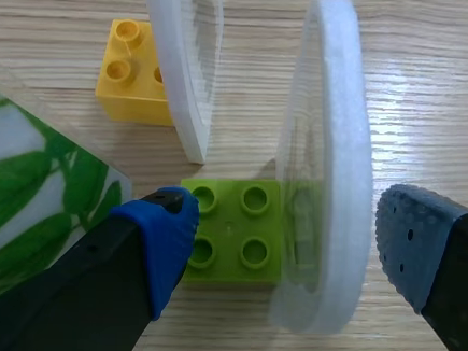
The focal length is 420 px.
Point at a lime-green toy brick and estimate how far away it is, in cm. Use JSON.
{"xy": [230, 233], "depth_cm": 13.5}
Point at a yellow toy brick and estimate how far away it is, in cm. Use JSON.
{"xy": [127, 71], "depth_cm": 13.9}
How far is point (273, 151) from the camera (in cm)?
16.1
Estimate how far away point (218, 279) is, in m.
0.133
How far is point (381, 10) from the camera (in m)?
0.183
